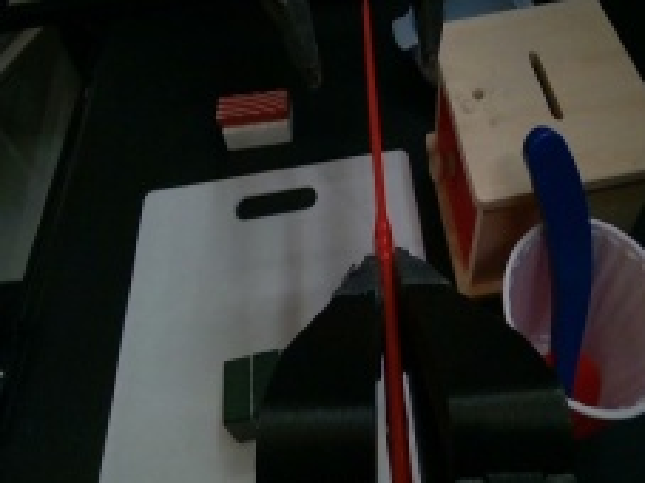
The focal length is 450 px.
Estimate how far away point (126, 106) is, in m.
0.524
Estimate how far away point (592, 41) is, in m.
0.362
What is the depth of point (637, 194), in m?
0.326
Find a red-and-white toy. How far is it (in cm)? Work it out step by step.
Pixel: (257, 123)
Opposite edges: (217, 124), (290, 115)
Size in pixels = √((290 − 217)² + (124 − 115)²) = 74 px
Actual size ≈ 7.7 cm
Distance = focal length × actual size / size in pixels = 450 × 7.7 / 74 = 46.8 cm
